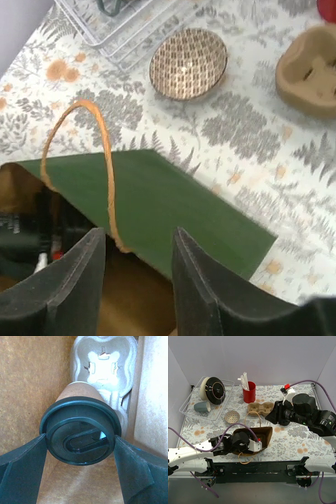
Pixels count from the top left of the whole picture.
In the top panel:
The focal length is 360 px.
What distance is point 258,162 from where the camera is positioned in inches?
20.72

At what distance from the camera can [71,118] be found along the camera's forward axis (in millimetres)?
654

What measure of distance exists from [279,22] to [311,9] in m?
0.049

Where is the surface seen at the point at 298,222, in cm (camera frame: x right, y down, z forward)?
(17.3, 7.3, 48.6)

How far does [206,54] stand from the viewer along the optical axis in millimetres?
573

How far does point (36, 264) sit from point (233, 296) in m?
0.253

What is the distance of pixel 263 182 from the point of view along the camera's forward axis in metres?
0.515

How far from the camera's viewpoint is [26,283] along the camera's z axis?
0.084 metres

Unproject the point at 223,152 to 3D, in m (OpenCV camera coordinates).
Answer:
(0.082, -0.023, 0.546)

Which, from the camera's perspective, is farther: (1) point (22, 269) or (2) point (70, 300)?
(1) point (22, 269)

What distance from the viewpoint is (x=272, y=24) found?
58.6cm

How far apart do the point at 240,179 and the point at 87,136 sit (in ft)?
0.916

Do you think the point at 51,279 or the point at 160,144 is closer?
the point at 51,279

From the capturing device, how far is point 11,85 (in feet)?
2.385

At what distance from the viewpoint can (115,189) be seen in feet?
1.098

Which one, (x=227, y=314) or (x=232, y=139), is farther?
(x=232, y=139)

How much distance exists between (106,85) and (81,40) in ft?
0.416
